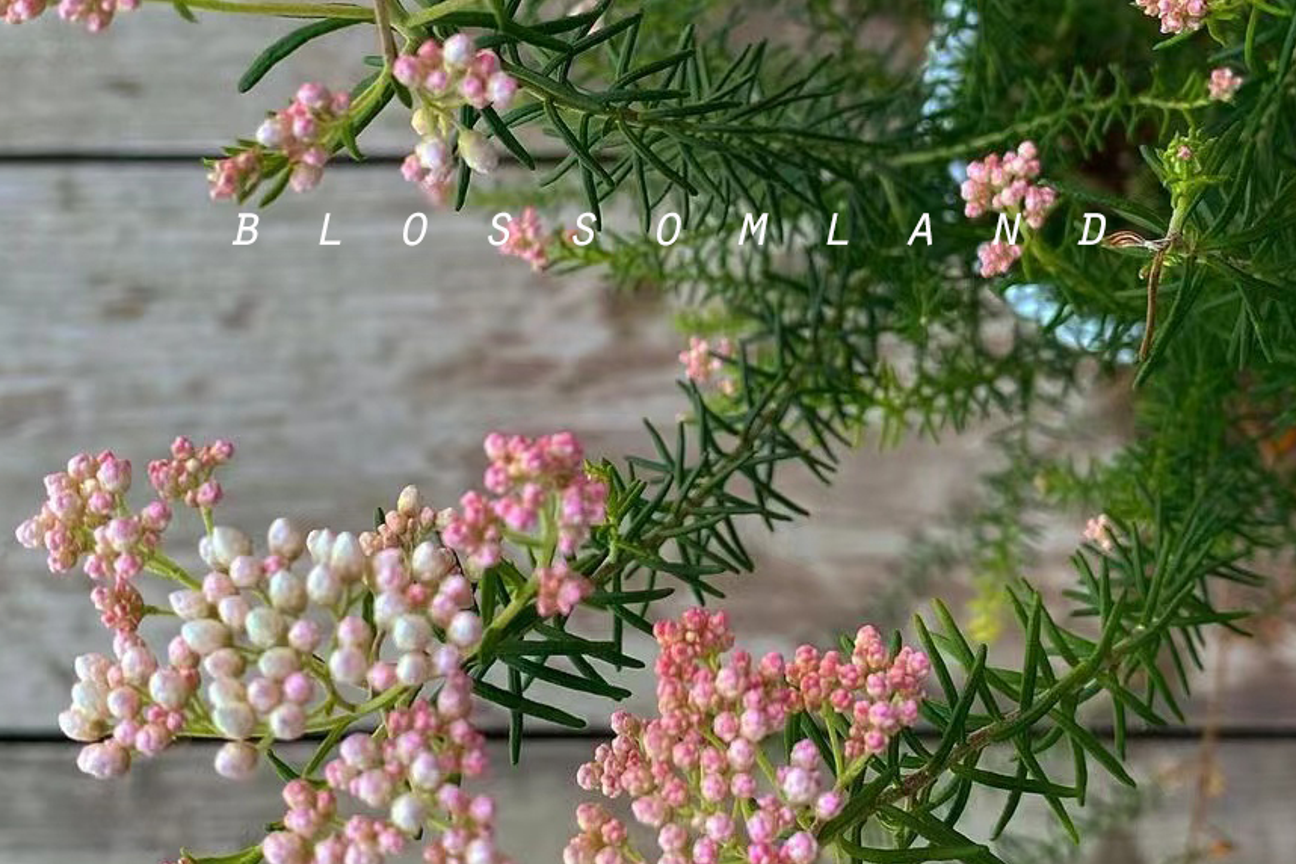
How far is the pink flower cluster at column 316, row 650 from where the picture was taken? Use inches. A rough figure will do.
Around 16 inches.
